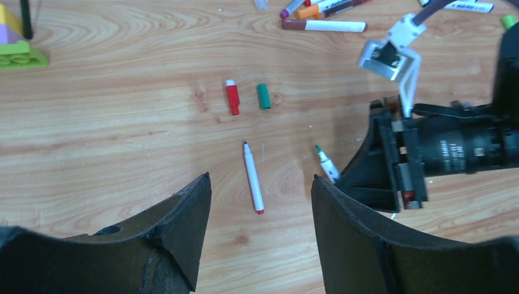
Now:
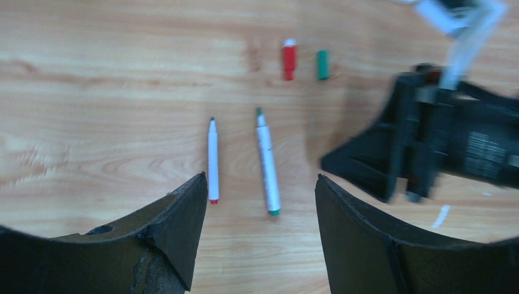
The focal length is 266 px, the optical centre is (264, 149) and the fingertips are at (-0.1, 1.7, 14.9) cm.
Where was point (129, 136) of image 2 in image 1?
[96, 191]
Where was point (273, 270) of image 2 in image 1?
[251, 289]
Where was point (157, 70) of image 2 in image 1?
[114, 127]
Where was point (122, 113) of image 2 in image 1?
[87, 171]
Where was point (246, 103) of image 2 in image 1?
[201, 142]
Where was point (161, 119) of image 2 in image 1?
[124, 169]
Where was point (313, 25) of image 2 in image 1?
[248, 64]
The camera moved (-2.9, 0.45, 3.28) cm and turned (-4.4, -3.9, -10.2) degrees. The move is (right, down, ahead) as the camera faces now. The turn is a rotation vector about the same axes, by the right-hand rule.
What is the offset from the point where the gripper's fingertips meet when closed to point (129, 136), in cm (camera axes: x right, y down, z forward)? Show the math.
In image 1: (96, 191)
Lens distortion: small
With the camera's turn undone = (96, 191) rotated by (4.4, 3.9, 10.2) degrees = (118, 142)
Parallax in x = 118 - 129 = -11 px
Pixels from centre = 118 - 264 = -146 px
Depth = (focal length * move right - pixels from centre * move ahead) / parallax = (266 * (-2.9) - (-146) * 3.28) / (-11) = (-771.4 - (-478.88)) / (-11) = -292.52 / (-11) = 26.6 cm
Right of the camera ~ -13.7 cm
Down from the camera ~ -1.3 cm
Offset = (right, down, depth) - fingertips = (-13.7, -1.3, 26.6) - (-0.1, 1.7, 14.9) = (-13.6, -3.0, 11.7) cm
If I closed now, would that point be between the fingertips? no
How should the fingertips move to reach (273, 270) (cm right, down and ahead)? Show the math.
In image 1: (251, 289)
Lens distortion: small
With the camera's turn undone = (251, 289) rotated by (4.4, 3.9, 10.2) degrees = (247, 261)
Parallax in x = 247 - 273 = -26 px
Pixels from centre = 247 - 264 = -17 px
Depth = (focal length * move right - pixels from centre * move ahead) / parallax = (266 * (-2.9) - (-17) * 3.28) / (-26) = (-771.4 - (-55.76)) / (-26) = -715.64 / (-26) = 27.5 cm
Right of the camera = (x - centre x) * depth / focal length = (273 - 264) * 27.5 / 266 = 0.9 cm
Down from the camera = (y - centre y) * depth / focal length = (270 - 149) * 27.5 / 266 = 12.5 cm
Offset = (right, down, depth) - fingertips = (0.9, 12.5, 27.5) - (-0.1, 1.7, 14.9) = (1.0, 10.8, 12.6) cm
If I closed now, would that point be between the fingertips? no
